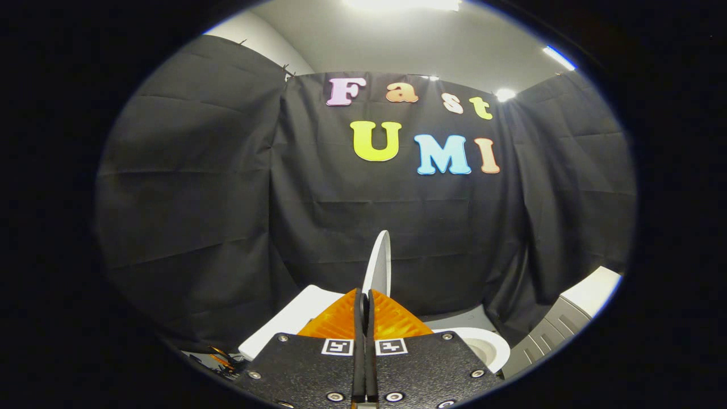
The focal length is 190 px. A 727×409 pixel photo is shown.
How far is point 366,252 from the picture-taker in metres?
1.050

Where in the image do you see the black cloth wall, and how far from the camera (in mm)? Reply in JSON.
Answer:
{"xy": [227, 199], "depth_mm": 678}

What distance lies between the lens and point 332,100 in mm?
1075

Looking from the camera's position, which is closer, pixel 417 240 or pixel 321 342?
pixel 321 342

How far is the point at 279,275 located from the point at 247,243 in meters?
0.310

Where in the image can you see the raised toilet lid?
[379,262]

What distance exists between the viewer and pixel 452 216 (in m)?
1.064

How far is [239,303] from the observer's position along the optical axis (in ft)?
2.027

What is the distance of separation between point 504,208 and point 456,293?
2.475 feet

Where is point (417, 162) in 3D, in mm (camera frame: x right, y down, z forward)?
(300, -357, 1093)

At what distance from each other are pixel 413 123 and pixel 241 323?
5.503 ft

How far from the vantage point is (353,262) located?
1043 mm

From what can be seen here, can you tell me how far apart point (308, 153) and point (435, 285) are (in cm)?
123.0

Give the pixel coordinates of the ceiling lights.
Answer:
(403, 4)

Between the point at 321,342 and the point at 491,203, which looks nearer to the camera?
the point at 321,342

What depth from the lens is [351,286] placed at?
3.406 feet

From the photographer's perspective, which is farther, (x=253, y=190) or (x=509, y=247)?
(x=509, y=247)

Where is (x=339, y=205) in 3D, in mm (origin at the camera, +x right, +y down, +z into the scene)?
(-169, -45, 1053)

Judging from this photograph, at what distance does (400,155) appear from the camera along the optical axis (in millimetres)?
1096

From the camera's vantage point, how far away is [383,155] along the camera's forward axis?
1.094 m
